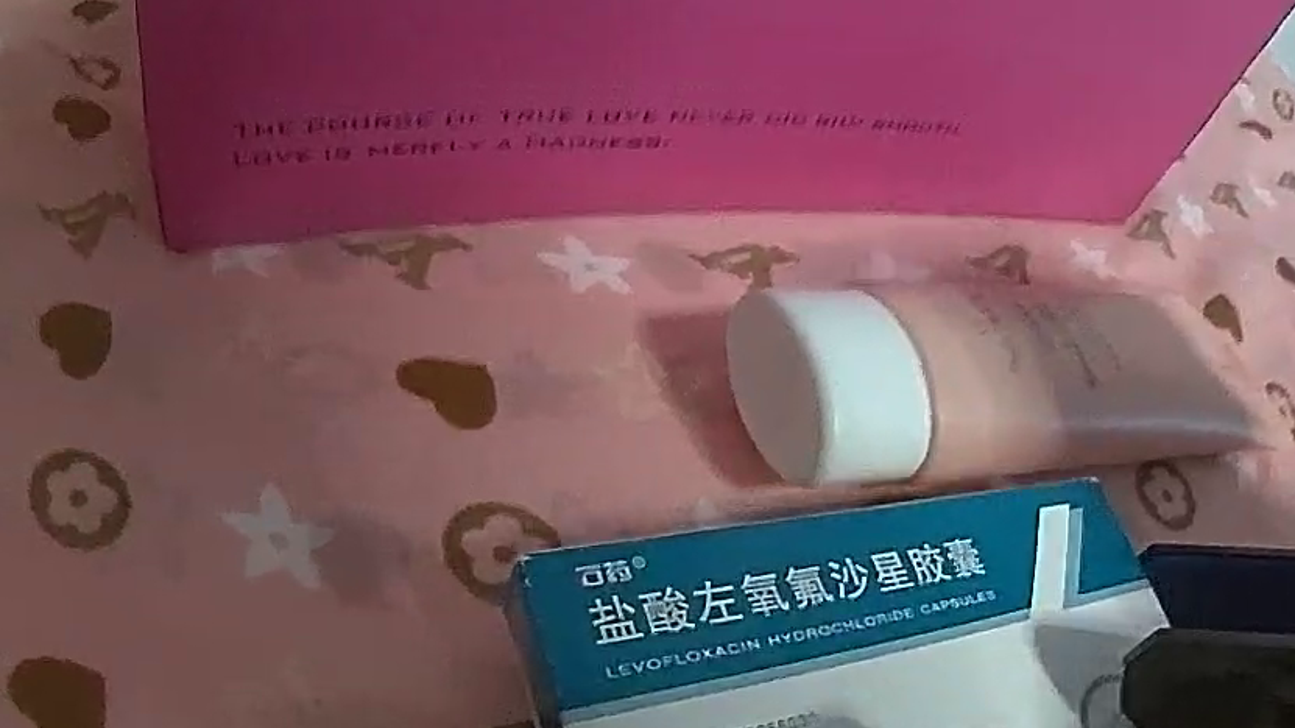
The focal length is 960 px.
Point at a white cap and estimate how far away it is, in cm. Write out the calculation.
Position in the image: (834, 387)
Endpoints: (733, 389), (927, 383)
Apparent size = √((927 − 733)² + (389 − 383)²) = 194 px
Physical size ≈ 3.6 cm
Depth = focal length × physical size ÷ apparent size = 960 × 3.6 ÷ 194 = 17.8 cm
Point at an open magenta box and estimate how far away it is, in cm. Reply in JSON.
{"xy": [606, 42], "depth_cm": 17.2}
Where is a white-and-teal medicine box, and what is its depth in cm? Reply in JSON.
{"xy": [762, 635], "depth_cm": 13.1}
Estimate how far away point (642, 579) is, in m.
0.130
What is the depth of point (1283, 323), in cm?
29.0
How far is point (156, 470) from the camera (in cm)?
14.4
